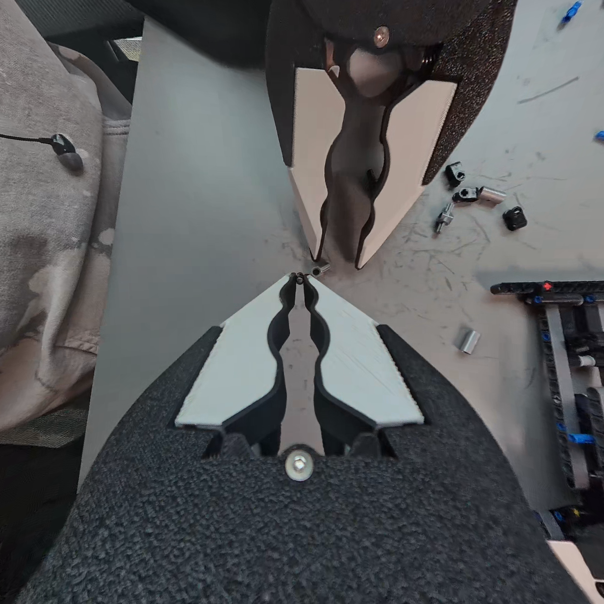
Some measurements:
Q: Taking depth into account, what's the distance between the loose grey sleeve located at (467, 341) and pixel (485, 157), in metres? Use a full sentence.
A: The loose grey sleeve located at (467, 341) and pixel (485, 157) sit about 0.134 m from each other.
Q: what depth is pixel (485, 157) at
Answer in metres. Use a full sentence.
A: The z-distance from the camera to pixel (485, 157) is 0.185 m.
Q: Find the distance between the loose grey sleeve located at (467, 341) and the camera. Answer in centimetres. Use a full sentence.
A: The range from the camera to the loose grey sleeve located at (467, 341) is 17.5 cm.
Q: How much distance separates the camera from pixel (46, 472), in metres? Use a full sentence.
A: In camera coordinates, pixel (46, 472) has a depth of 0.267 m.
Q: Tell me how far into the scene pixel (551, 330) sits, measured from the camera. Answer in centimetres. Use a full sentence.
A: From the lens, pixel (551, 330) is about 16.7 cm away.
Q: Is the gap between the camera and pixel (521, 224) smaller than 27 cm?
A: Yep
